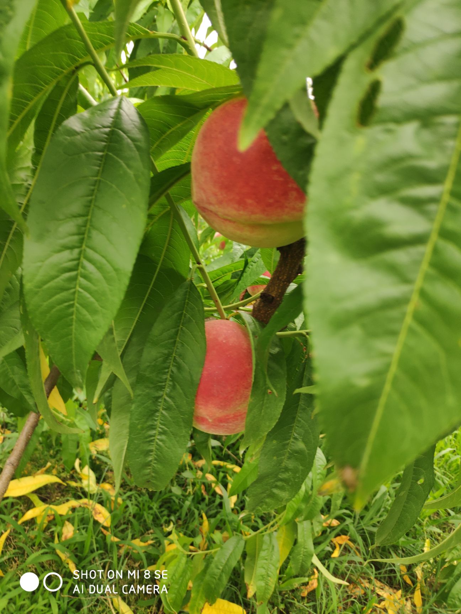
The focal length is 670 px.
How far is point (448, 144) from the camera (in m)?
0.220
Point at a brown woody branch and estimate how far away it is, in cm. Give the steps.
Position in the image: (280, 280)
Edge pixels: (259, 321), (302, 239)
Size in the image = √((302 − 259)² + (321 − 239)²) = 93 px
Physical size ≈ 5.9 cm
Depth = focal length × physical size ÷ size in the image = 670 × 5.9 ÷ 93 = 42.5 cm
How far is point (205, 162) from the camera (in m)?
0.328
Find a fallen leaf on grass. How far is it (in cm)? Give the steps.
Position in the image: (29, 484)
Edge pixels: (4, 495), (58, 478)
Size in the image = √((58 − 4)² + (495 − 478)²) = 57 px
Physical size ≈ 8.6 cm
Depth = focal length × physical size ÷ size in the image = 670 × 8.6 ÷ 57 = 101.1 cm
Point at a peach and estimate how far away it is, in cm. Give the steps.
Position in the image: (244, 183)
Edge pixels: (206, 119), (280, 245)
Size in the image = √((280 − 206)² + (245 − 119)²) = 146 px
Physical size ≈ 7.0 cm
Depth = focal length × physical size ÷ size in the image = 670 × 7.0 ÷ 146 = 32.1 cm
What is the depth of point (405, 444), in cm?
20.8
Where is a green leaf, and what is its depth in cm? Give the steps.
Position in the image: (85, 230)
Edge pixels: (60, 370), (112, 99)
Size in the image = √((112 − 60)² + (370 − 99)²) = 276 px
Physical size ≈ 12.8 cm
Depth = focal length × physical size ÷ size in the image = 670 × 12.8 ÷ 276 = 31.1 cm
